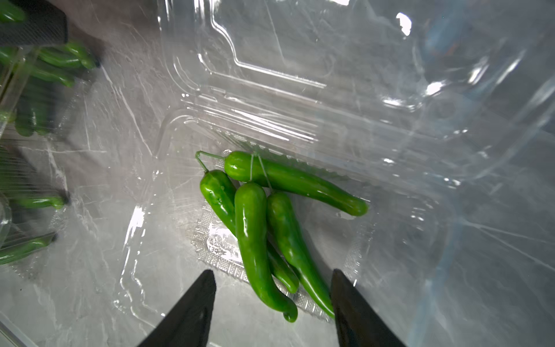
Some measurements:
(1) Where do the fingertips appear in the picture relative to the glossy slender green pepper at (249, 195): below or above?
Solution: Below
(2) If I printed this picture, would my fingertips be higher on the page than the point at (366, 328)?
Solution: Yes
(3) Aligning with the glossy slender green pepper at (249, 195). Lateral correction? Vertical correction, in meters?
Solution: Left 0.016 m; up 0.012 m
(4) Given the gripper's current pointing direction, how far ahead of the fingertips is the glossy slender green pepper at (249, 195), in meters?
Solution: 0.051 m
